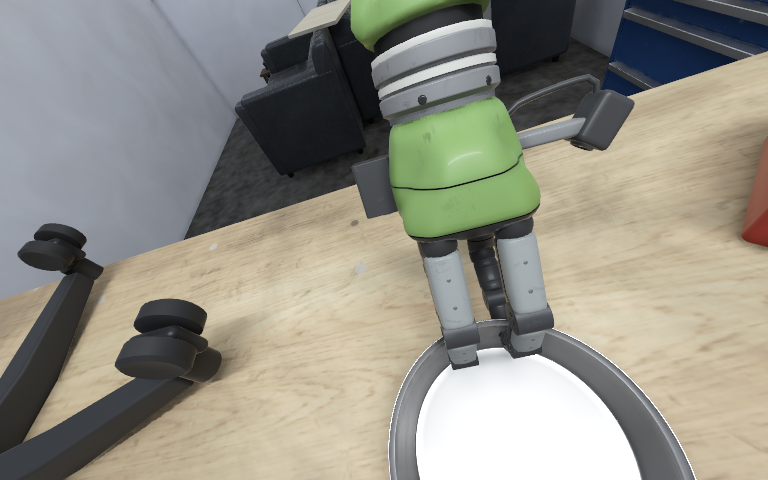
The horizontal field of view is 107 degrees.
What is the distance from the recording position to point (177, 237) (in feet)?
6.705

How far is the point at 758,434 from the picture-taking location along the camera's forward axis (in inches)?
6.95

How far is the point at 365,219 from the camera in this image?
391 millimetres

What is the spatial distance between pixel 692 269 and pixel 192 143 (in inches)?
119.95

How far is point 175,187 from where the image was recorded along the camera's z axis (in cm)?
215.3

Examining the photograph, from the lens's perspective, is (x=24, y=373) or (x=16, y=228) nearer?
(x=24, y=373)

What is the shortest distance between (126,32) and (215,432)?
3.056 m

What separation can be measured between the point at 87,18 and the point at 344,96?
1.752 metres

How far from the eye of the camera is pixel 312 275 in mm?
358

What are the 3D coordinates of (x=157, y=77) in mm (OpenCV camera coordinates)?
(-1801, -1292, 2290)

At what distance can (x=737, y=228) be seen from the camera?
25.1 cm

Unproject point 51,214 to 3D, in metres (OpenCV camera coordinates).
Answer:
(-1.592, -0.122, 1.379)

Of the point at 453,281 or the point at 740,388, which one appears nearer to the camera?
the point at 453,281

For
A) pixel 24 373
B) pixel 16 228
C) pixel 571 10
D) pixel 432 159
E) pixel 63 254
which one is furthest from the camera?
pixel 571 10

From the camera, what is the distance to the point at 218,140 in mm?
2839

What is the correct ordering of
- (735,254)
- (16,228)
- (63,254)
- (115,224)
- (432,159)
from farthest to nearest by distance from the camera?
(115,224), (16,228), (63,254), (735,254), (432,159)

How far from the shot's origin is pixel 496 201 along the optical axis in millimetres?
121

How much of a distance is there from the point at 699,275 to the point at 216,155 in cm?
322.5

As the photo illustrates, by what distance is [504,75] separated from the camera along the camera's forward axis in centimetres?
220.1

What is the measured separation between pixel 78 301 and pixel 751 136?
2.820 ft

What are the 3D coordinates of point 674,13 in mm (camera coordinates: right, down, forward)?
(1037, -808, 1028)

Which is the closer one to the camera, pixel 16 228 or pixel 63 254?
pixel 63 254

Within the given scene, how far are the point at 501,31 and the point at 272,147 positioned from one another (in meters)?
1.693
